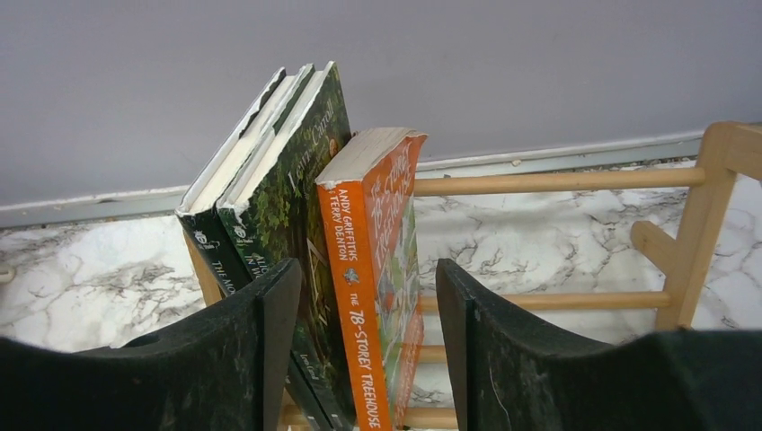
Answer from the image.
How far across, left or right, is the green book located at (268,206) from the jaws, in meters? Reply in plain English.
Laterally, the green book located at (268,206) lies away from the gripper tips by 0.041 m left.
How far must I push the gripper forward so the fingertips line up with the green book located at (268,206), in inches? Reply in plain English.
Moving straight along its axis, the tool tip reaches the level of the green book located at (268,206) after 1.0 in.
